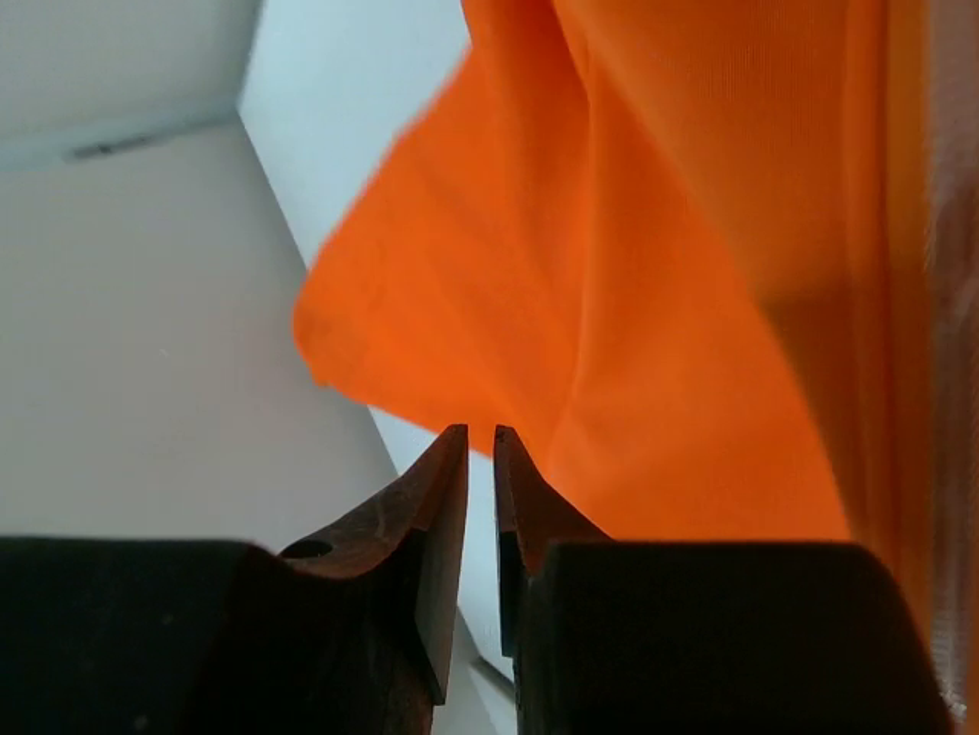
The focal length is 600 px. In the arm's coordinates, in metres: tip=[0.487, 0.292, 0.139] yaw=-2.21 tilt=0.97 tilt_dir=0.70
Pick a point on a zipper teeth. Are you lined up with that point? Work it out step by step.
Zipper teeth: at (953, 106)
Spot straight below the gripper: (733, 312)
Offset right in the image: about 0.040 m
Offset up in the image: about 0.075 m
Image right, in the arm's axes = (cos(yaw), sin(yaw)) = (cos(-2.21), sin(-2.21)) = (-0.597, -0.803)
Image up, in the arm's axes = (-sin(yaw), cos(yaw)) = (0.803, -0.597)
Move = offset right * image right + offset up * image up = 0.040 * (-0.597, -0.803) + 0.075 * (0.803, -0.597) = (0.036, -0.077) m
New position = tip + move = (0.487, 0.292) + (0.036, -0.077) = (0.523, 0.215) m
Length of the move = sqrt(0.036^2 + (-0.077)^2) = 0.085 m
Lined up (within 0.02 m)? 0.085 >= 0.02, so no
